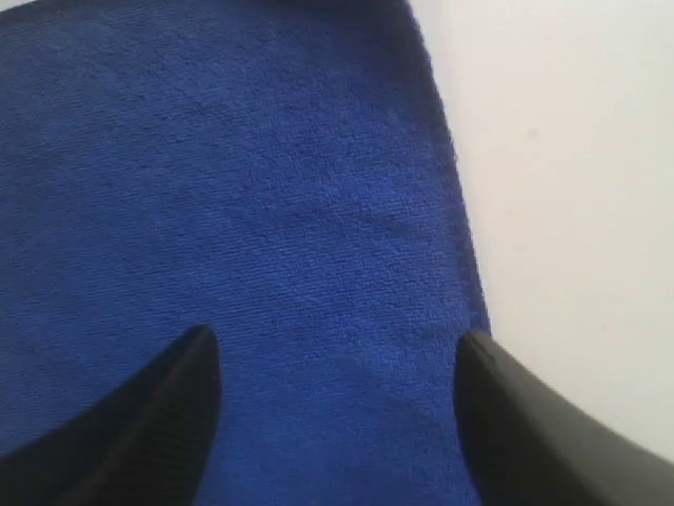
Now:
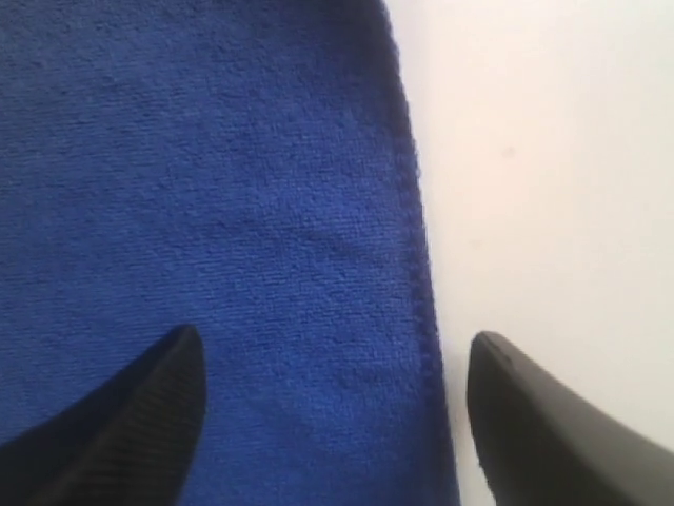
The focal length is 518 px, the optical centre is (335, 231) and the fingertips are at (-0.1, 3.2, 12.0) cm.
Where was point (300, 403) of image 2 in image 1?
[371, 359]
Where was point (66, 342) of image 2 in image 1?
[179, 319]
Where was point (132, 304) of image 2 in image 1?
[229, 285]
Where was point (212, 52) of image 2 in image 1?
[278, 73]
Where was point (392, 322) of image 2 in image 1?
[443, 286]
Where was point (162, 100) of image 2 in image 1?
[242, 117]
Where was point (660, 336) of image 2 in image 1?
out of view
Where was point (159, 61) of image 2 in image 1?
[237, 86]
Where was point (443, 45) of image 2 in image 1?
[468, 49]
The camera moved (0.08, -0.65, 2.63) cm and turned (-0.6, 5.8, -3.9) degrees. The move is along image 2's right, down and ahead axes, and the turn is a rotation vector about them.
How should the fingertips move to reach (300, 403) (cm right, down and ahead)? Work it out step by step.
Match in image 1: (371, 359)
Lens distortion: small
With the camera's turn undone = (371, 359) rotated by (0.6, -5.8, 3.9) degrees = (310, 353)
Shift in y = 353 − 403 = -50 px
Pixels from centre = 353 − 231 = 122 px
Depth = (focal length × move down − pixels from centre × move ahead) ÷ shift = (518 × (-0.65) − 122 × 2.63) ÷ (-50) = (-336.7 − 320.86) ÷ (-50) = -657.56 ÷ (-50) = 13.2 cm
Right of the camera = (x − centre x) × depth ÷ focal length = (300 − 335) × 13.2 ÷ 518 = -0.9 cm
Down from the camera = (y − centre y) × depth ÷ focal length = (403 − 231) × 13.2 ÷ 518 = 4.4 cm
From the fingertips = (right, down, depth) − fingertips = (-0.9, 4.4, 13.2) − (-0.1, 3.2, 12.0) = (-0.8, 1.2, 1.2) cm
Between the fingers? maybe
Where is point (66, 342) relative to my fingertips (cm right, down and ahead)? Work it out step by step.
Match in image 1: (179, 319)
Lens distortion: small
With the camera's turn undone = (179, 319) rotated by (0.6, -5.8, 3.9) degrees = (114, 304)
Shift in x = 114 − 66 = 48 px
Pixels from centre = 114 − 335 = -221 px
Depth = (focal length × move right − pixels from centre × move ahead) ÷ shift = (518 × 0.08 − (-221) × 2.63) ÷ 48 = (41.44 − (-581.23)) ÷ 48 = 622.67 ÷ 48 = 13.0 cm
Right of the camera = (x − centre x) × depth ÷ focal length = (66 − 335) × 13.0 ÷ 518 = -6.8 cm
Down from the camera = (y − centre y) × depth ÷ focal length = (342 − 231) × 13.0 ÷ 518 = 2.8 cm
From the fingertips = (right, down, depth) − fingertips = (-6.8, 2.8, 13.0) − (-0.1, 3.2, 12.0) = (-6.7, -0.4, 1.0) cm
Between the fingers? no
